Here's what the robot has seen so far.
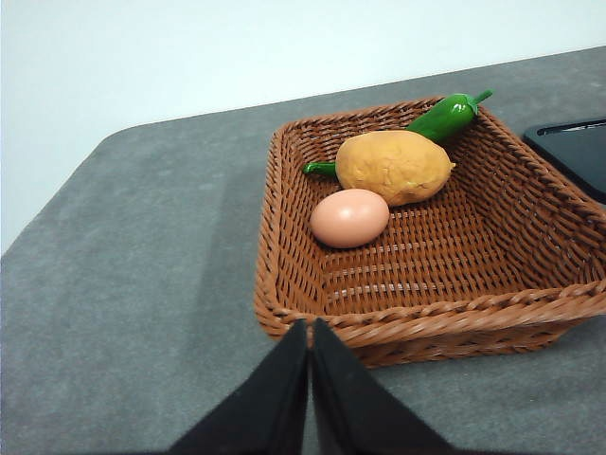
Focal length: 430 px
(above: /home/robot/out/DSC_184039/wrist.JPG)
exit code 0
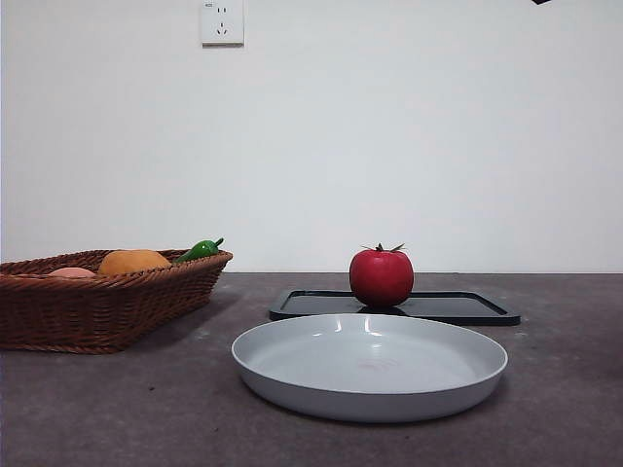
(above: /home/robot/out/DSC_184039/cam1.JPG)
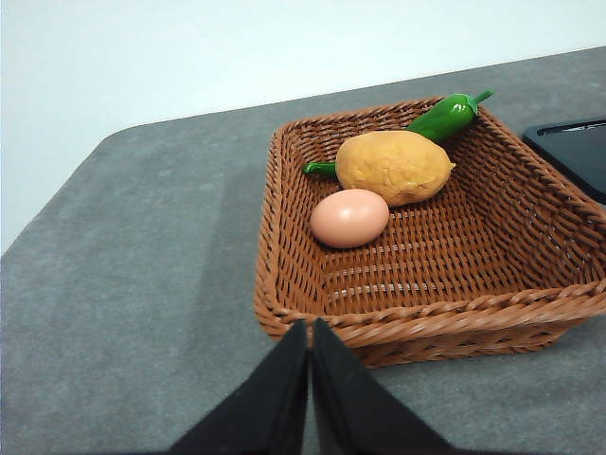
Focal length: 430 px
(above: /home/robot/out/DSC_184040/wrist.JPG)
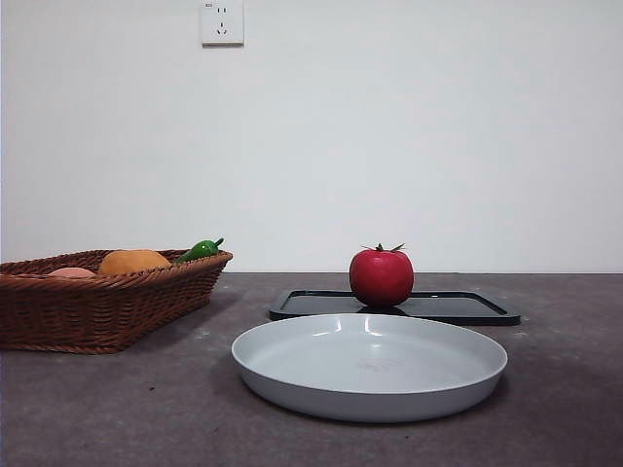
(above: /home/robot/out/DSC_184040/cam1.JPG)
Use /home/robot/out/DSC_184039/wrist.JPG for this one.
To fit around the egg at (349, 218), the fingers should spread 2.3 inches.
